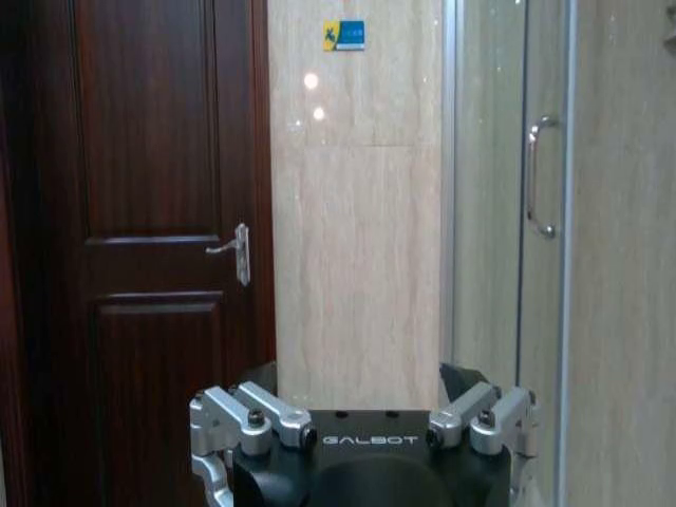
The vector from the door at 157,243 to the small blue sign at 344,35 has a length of 0.780 m.
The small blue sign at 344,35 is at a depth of 1.020 m.
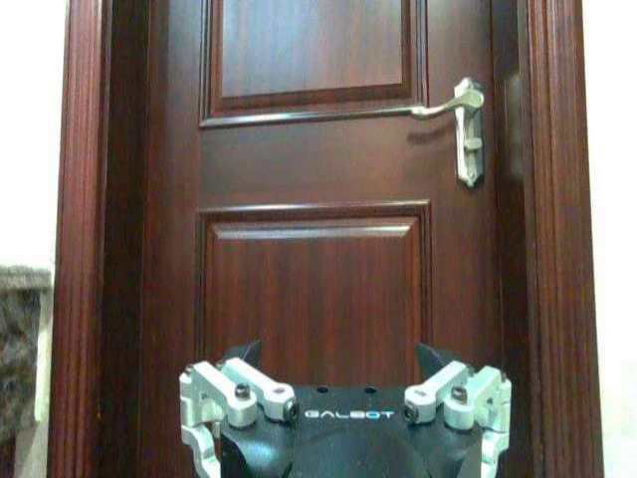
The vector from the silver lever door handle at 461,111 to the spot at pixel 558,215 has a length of 0.213 m.
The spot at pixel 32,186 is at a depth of 0.581 m.
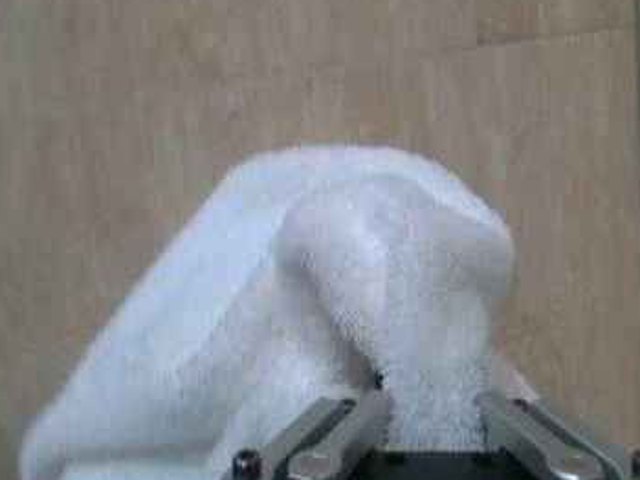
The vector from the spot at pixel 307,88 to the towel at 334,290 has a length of 0.139 m.
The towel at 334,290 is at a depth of 0.188 m.
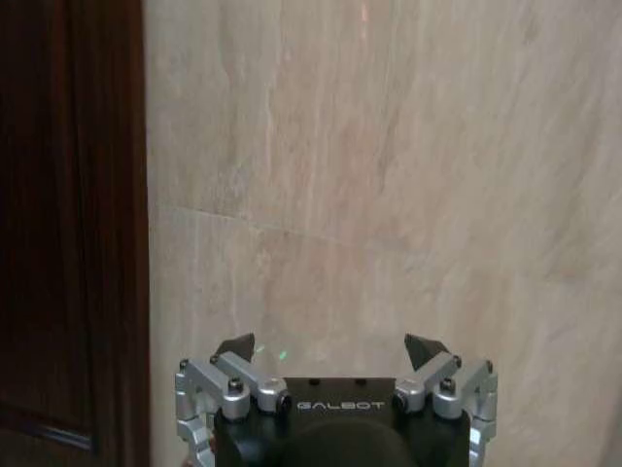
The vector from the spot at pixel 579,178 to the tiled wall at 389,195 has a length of 0.171 m.
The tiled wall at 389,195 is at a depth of 0.314 m.
